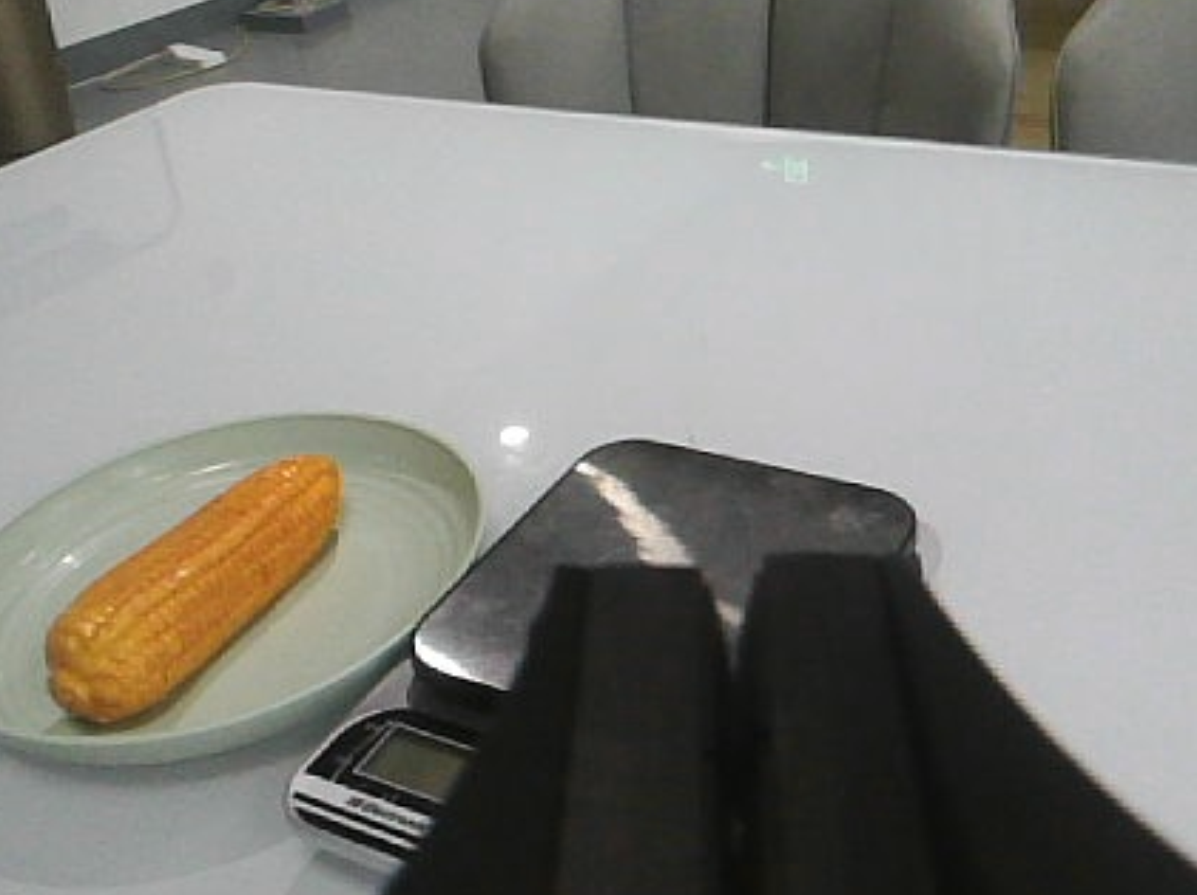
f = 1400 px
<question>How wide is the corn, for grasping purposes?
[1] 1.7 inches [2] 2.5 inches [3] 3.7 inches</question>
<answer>[1] 1.7 inches</answer>
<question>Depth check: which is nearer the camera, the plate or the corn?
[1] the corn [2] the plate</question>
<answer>[1] the corn</answer>
